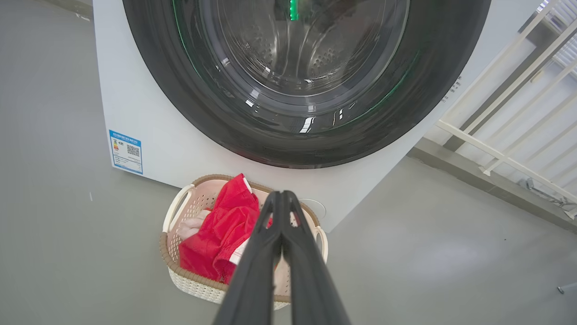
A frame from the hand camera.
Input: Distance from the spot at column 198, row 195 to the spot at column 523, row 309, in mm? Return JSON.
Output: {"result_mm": 1297}
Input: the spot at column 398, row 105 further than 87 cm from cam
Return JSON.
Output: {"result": false}
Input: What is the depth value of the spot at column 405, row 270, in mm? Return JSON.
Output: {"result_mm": 727}
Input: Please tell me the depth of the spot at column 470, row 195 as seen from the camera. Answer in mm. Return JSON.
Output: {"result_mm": 1436}
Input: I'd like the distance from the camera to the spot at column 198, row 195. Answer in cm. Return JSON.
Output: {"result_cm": 49.4}
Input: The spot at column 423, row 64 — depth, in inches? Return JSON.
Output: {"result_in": 13.5}
